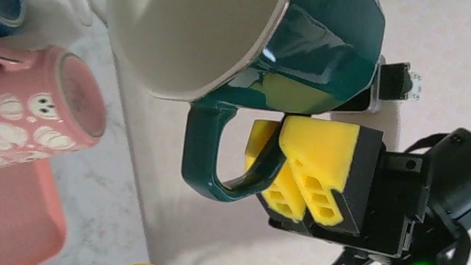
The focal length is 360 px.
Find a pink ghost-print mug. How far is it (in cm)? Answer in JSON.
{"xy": [46, 112], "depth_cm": 26.7}
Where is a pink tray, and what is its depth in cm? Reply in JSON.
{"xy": [26, 222], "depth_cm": 37.1}
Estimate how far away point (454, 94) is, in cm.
83.4
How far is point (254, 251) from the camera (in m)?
0.79
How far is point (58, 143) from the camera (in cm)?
28.8
